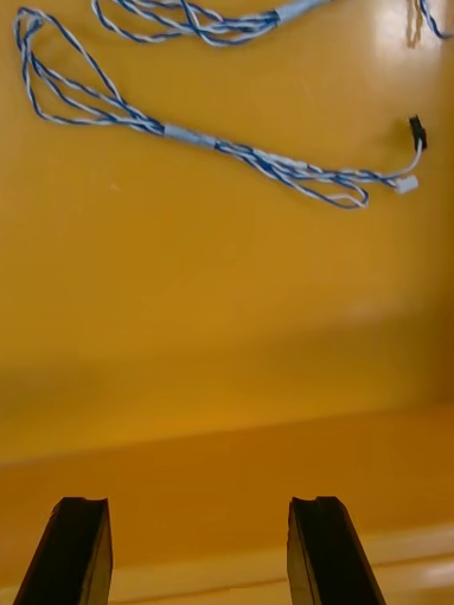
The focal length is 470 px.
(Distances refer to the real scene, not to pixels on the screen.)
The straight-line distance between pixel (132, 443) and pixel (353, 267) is 13.4 centimeters.
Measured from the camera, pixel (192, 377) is 22.0 centimeters away.
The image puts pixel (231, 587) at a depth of 18.2 centimeters.
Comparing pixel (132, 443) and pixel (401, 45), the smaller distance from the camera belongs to pixel (401, 45).
